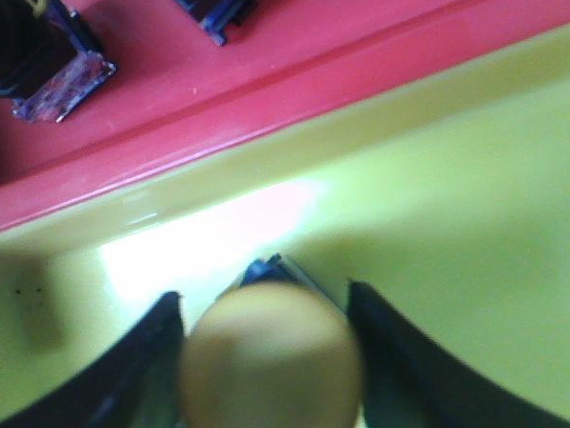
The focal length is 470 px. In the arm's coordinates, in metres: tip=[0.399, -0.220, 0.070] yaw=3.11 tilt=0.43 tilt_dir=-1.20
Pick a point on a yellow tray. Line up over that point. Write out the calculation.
Yellow tray: at (455, 225)
Going straight down, the gripper lands at: (273, 324)
Gap right in the image ≈ 0.053 m
Gap up in the image ≈ 0.021 m
Image right, in the arm's axes = (cos(yaw), sin(yaw)) = (cos(3.11), sin(3.11)) = (-1.000, 0.032)
Image up, in the arm's axes = (-sin(yaw), cos(yaw)) = (-0.032, -1.000)
Move = gap right × image right + gap up × image up = 0.053 × (-1.000, 0.032) + 0.021 × (-0.032, -1.000) = (-0.054, -0.019) m
Goal = tip + move = (0.399, -0.220) + (-0.054, -0.019) = (0.345, -0.239) m
Length of the move = √((-0.054)² + (-0.019)²) = 0.057 m
Already lined up (within 0.02 m)? 0.057 ≥ 0.02, so no
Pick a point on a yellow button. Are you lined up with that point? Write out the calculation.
Yellow button: at (271, 364)
Going straight down, the gripper lands at: (273, 324)
Gap right in the image ≈ 0.004 m
Gap up in the image ≈ -0.002 m
Image right, in the arm's axes = (cos(yaw), sin(yaw)) = (cos(3.11), sin(3.11)) = (-1.000, 0.032)
Image up, in the arm's axes = (-sin(yaw), cos(yaw)) = (-0.032, -1.000)
Move = gap right × image right + gap up × image up = 0.004 × (-1.000, 0.032) + (-0.002) × (-0.032, -1.000) = (-0.004, 0.002) m
Goal = tip + move = (0.399, -0.220) + (-0.004, 0.002) = (0.395, -0.218) m
Length of the move = √((-0.004)² + 0.002²) = 0.004 m
Lined up (within 0.02 m)? 0.004 < 0.02, so yes
